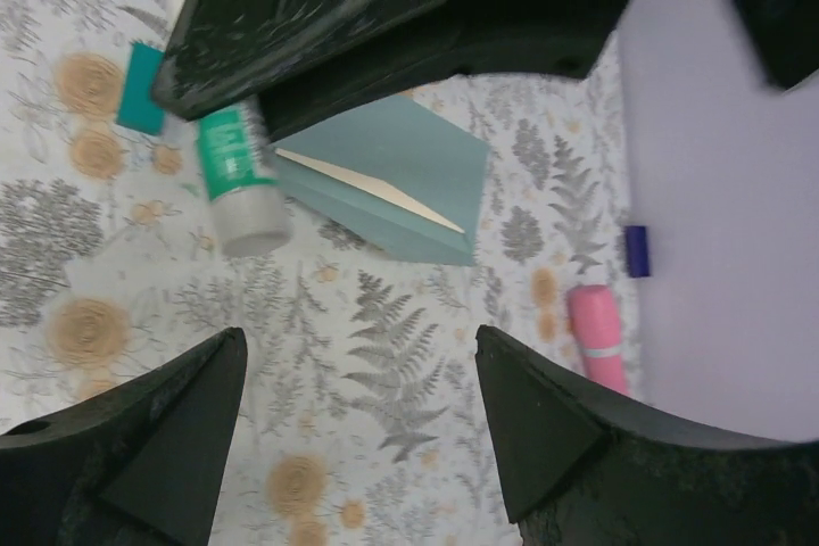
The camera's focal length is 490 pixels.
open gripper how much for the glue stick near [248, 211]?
Roughly 17 mm.
